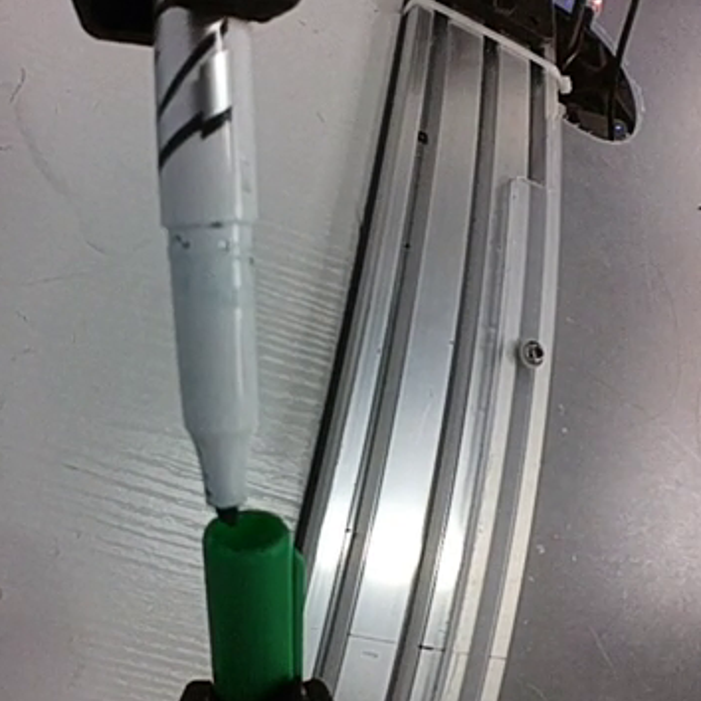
object width the smooth green cylindrical plastic cap seen at <254, 569>	1.2 cm
range to the white marker seen at <202, 54>	5.9 cm
